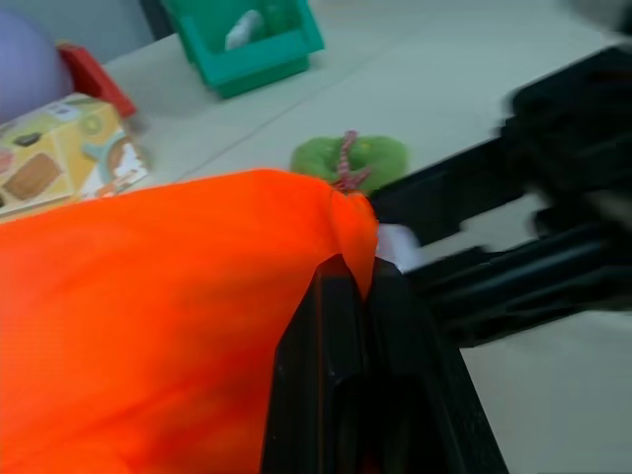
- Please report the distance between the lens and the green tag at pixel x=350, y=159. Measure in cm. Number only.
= 24.8
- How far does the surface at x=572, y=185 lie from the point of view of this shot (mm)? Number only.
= 88
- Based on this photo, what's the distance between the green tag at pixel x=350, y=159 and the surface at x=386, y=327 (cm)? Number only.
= 19.4
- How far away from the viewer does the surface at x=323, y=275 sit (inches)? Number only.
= 3.1
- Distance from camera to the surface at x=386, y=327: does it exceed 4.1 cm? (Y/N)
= Y
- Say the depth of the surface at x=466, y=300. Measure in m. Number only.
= 0.087
